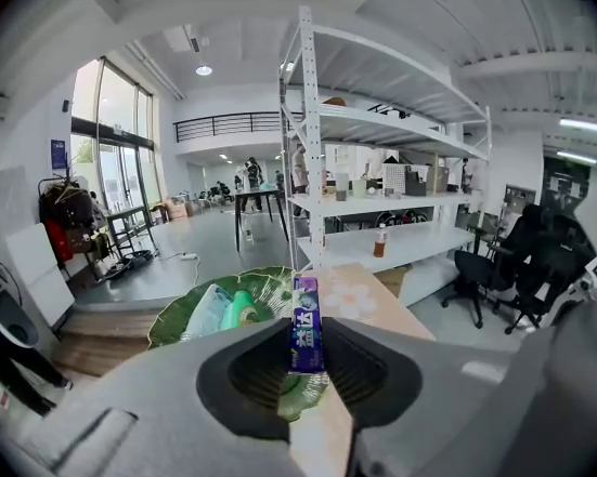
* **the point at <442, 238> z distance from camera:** 1.23 m
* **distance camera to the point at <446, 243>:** 1.12 m
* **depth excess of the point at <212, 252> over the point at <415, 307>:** 0.88 m
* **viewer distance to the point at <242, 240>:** 2.49 m
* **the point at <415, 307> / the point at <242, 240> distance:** 2.40 m
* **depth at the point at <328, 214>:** 0.70 m
